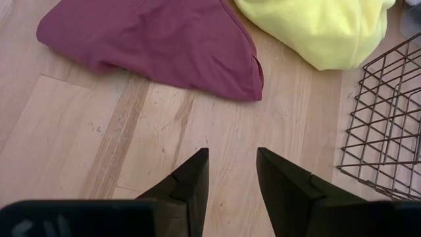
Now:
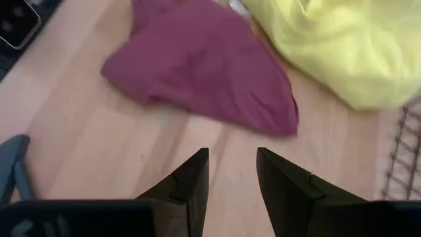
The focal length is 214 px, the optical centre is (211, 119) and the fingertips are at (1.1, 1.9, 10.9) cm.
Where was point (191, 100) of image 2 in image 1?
[148, 67]
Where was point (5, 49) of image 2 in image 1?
out of view
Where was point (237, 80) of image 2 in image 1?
[196, 42]
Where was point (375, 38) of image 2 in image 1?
out of view
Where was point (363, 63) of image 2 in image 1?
[325, 23]
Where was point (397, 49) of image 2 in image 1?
[357, 7]
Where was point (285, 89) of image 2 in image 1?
[249, 52]
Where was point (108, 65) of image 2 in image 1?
[43, 27]
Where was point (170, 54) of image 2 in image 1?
[117, 14]
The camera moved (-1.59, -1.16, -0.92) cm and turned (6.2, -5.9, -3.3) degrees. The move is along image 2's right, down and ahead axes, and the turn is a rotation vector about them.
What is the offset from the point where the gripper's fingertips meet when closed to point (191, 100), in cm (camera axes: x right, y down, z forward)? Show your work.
Match in image 1: (148, 67)
Lens distortion: small
With the camera's turn undone = (148, 67) rotated by (-6.2, 5.9, 3.3) degrees = (175, 89)
Parallax in x = 175 - 191 = -16 px
Pixels from centre = 175 - 211 = -36 px
Depth = (focal length · move right - pixels from centre · move ahead) / parallax = (214 · (-1.59) - (-36) · (-0.92)) / (-16) = (-340.26 - 33.12) / (-16) = -373.38 / (-16) = 23.3 cm
Right of the camera = (x - centre x) · depth / focal length = (191 - 211) · 23.3 / 214 = -2.2 cm
Down from the camera = (y - centre y) · depth / focal length = (100 - 119) · 23.3 / 214 = -2.1 cm
Offset = (right, down, depth) - fingertips = (-2.2, -2.1, 23.3) - (1.1, 1.9, 10.9) = (-3.3, -4.0, 12.4) cm
Between the fingers? no
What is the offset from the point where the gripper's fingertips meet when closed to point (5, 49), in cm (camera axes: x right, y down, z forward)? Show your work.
Match in image 1: out of view, so can't triangulate
Depth by eye ≈ 20.5 cm
Right of the camera ≈ -20.0 cm
Down from the camera ≈ -6.8 cm
Offset = (right, down, depth) - fingertips = (-20.0, -6.8, 20.5) - (1.1, 1.9, 10.9) = (-21.1, -8.7, 9.6) cm
Between the fingers? no
